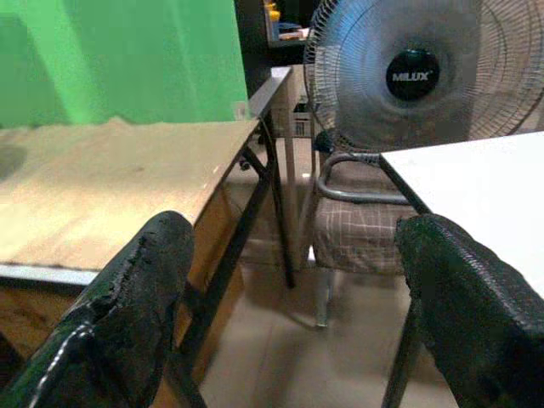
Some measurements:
How far back from the lens is the surface at <243, 358>? Roughly is fine.
39 inches

Where along the depth axis is the surface at <444, 210>, counting from the camera? Roughly is fine.
14 inches

I want to know how far the fan at pixel <414, 76> is from the surface at <400, 114>. Roughly is fine.
3 inches

